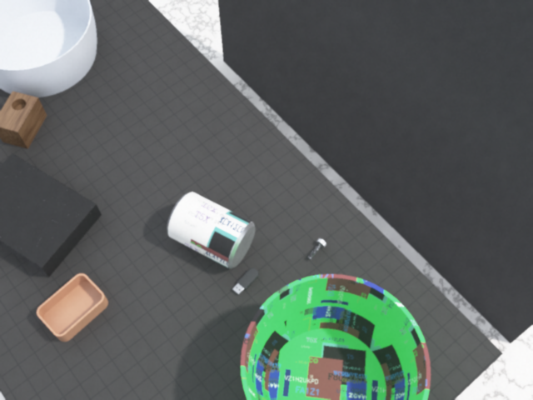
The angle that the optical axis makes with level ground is 62 deg.
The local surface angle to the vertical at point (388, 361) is 20 deg.
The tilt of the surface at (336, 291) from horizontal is 82 deg.
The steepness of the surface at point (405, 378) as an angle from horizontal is 75 deg.
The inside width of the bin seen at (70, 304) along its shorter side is 5 centimeters.
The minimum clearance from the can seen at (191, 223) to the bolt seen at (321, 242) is 8 centimeters.
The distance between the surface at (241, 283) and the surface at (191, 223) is 11 centimeters.
